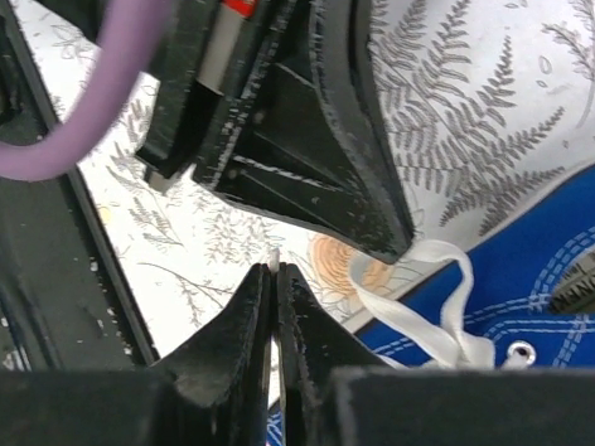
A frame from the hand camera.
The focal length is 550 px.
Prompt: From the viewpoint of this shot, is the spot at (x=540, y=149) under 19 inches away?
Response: Yes

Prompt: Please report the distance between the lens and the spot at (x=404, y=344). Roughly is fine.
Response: Approximately 9 inches

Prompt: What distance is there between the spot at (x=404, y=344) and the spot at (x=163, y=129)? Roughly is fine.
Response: Approximately 5 inches

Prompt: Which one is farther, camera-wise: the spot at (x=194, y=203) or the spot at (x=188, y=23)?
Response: The spot at (x=194, y=203)

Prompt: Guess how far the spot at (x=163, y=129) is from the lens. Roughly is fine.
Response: Approximately 7 inches

